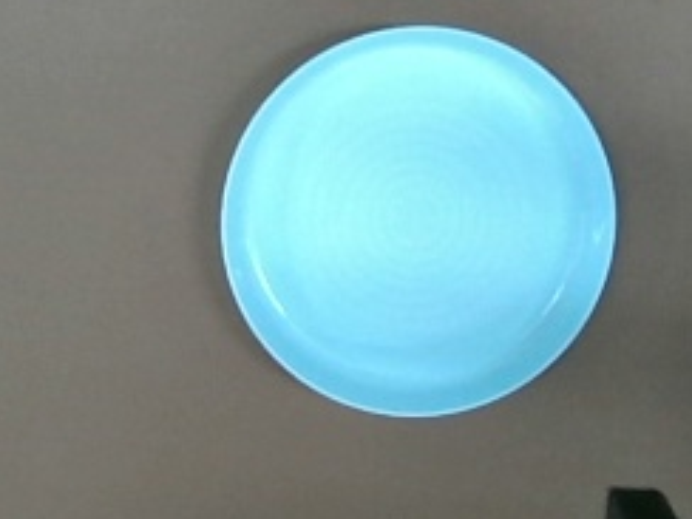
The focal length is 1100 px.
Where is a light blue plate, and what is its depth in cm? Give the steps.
Position in the image: (418, 208)
Opposite edges: (222, 221), (614, 221)
Apparent span = 614 - 222 = 392 px
Actual span ≈ 18.6 cm
Depth = focal length · actual span / apparent span = 1100 · 18.6 / 392 = 52.2 cm
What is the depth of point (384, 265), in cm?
53.1
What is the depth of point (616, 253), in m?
0.544
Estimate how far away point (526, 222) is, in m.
0.533
